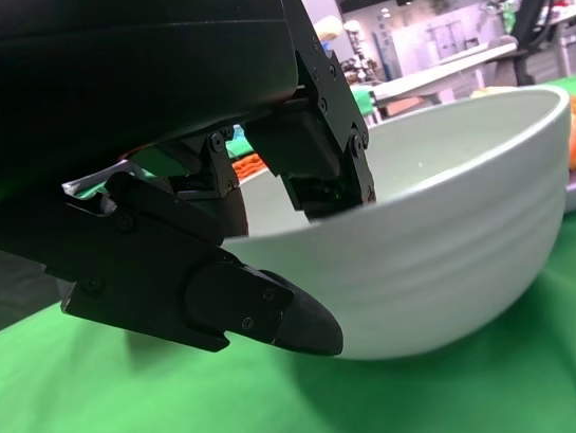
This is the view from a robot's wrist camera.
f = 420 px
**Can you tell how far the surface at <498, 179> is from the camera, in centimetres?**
~14.6 centimetres

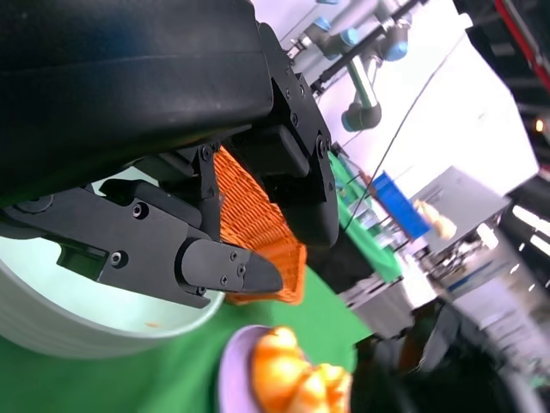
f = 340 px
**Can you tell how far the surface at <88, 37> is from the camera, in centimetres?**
~6.4 centimetres

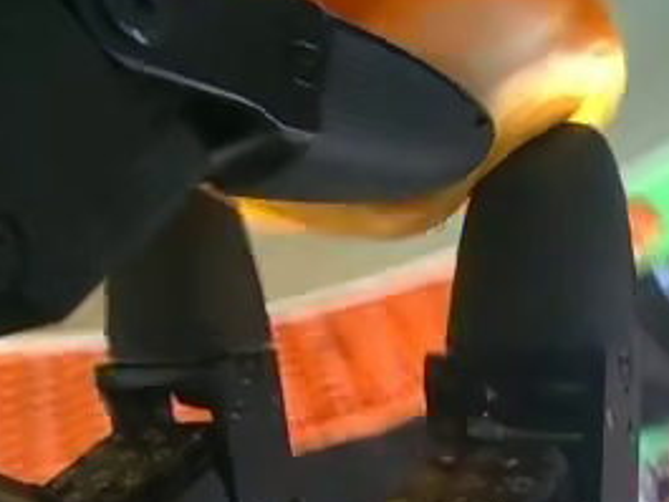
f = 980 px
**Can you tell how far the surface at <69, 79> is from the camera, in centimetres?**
~7.7 centimetres

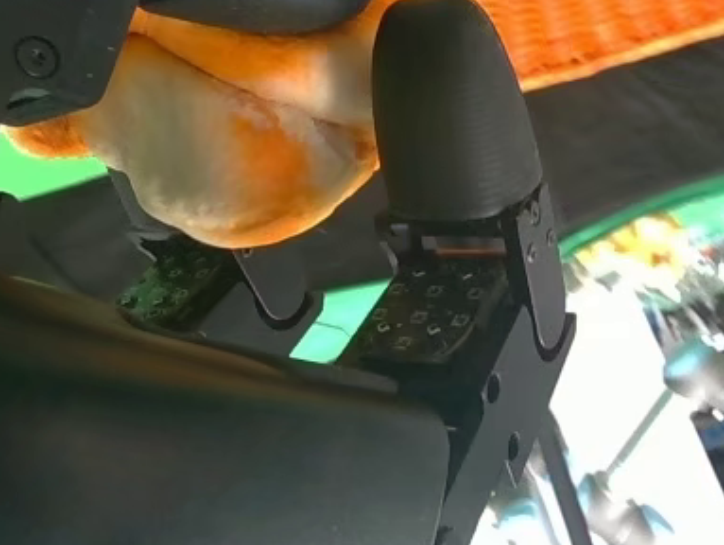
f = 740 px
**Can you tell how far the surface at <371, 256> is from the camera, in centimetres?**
~87.6 centimetres

